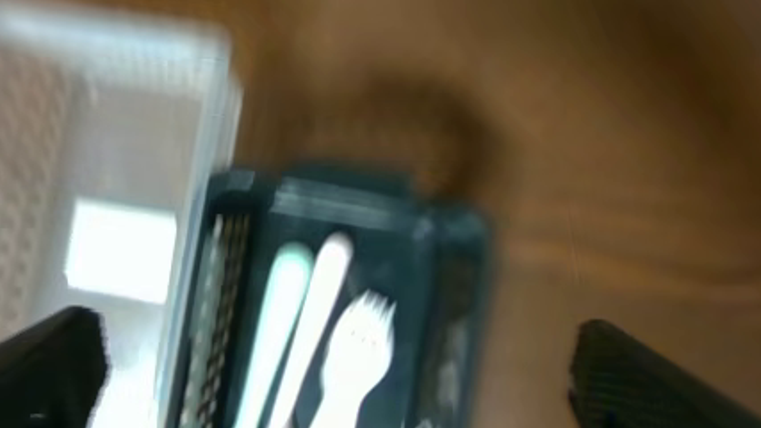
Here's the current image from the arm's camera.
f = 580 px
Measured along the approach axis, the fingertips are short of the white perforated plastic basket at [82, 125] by 23.9 centimeters.
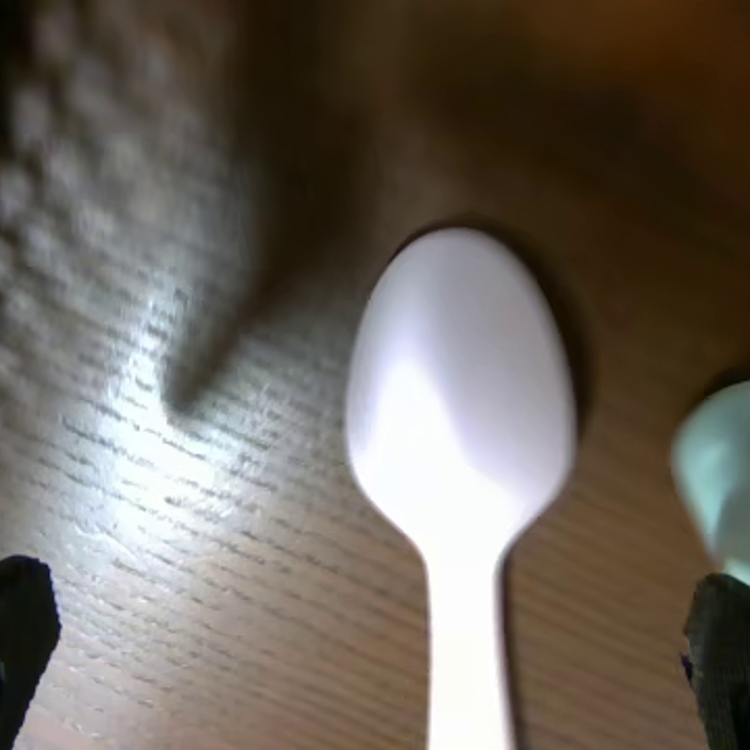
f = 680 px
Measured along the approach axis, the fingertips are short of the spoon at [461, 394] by 1.9 centimeters.
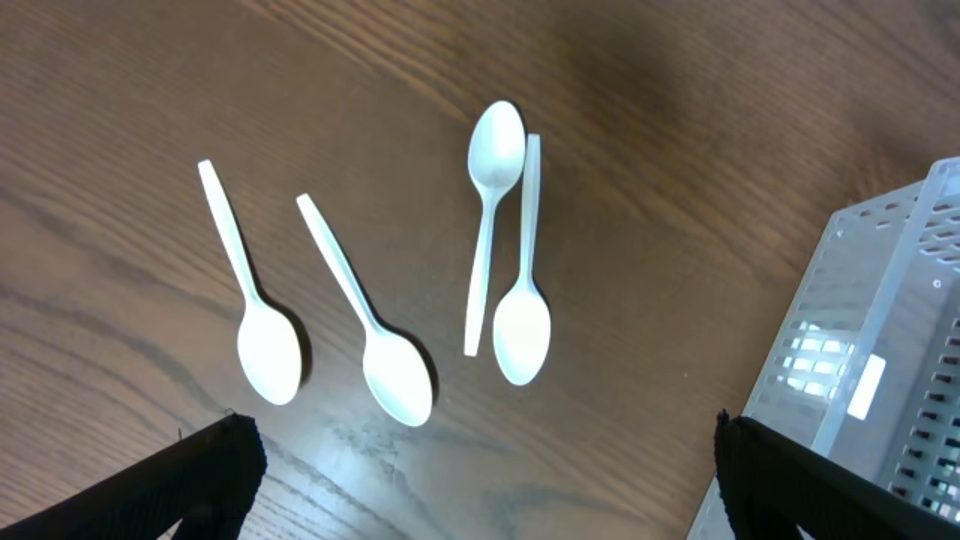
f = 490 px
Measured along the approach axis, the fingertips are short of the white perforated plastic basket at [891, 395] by 19.4 centimeters.
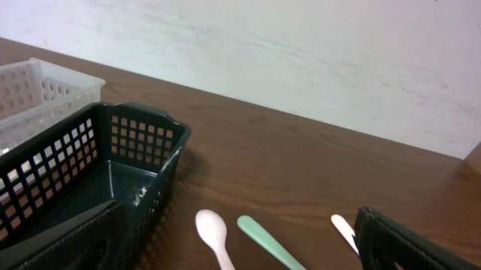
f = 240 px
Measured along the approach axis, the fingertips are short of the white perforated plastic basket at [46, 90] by 27.8 centimeters.
